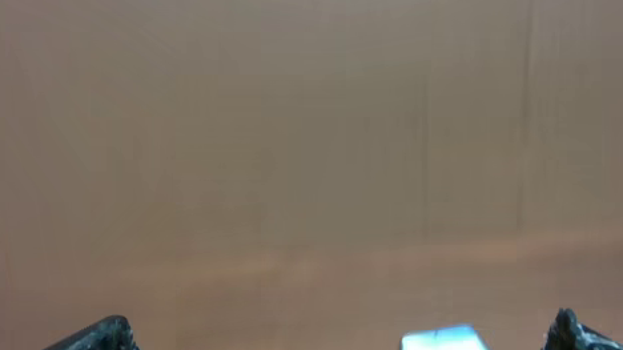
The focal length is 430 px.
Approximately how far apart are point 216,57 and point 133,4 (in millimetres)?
120

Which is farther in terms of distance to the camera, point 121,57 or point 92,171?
point 92,171

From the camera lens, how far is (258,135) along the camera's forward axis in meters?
0.615

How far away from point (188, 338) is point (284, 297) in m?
0.117

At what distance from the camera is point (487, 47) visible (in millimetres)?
576

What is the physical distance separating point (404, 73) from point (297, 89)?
147mm

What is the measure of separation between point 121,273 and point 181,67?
1.005ft

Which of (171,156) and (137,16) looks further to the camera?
(171,156)

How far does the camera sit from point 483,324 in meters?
0.432

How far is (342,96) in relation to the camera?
598 mm

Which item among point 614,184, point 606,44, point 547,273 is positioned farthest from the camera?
point 614,184

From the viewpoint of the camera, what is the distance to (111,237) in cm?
65.9

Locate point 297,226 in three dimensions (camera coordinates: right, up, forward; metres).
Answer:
(-0.019, -0.078, 0.647)

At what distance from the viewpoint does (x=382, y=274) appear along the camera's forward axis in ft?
1.815

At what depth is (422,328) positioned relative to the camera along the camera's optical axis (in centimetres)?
43.8

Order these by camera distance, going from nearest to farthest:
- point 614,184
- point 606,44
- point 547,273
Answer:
1. point 547,273
2. point 606,44
3. point 614,184

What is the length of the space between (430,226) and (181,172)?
373mm

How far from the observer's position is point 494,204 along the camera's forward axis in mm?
630

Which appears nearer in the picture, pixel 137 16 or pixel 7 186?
pixel 137 16

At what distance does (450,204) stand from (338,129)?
0.201m

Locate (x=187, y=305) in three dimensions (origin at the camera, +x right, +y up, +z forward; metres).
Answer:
(-0.151, -0.160, 0.539)

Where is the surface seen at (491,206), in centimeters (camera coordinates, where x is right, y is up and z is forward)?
(27.3, -4.8, 63.1)

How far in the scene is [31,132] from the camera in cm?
62.3
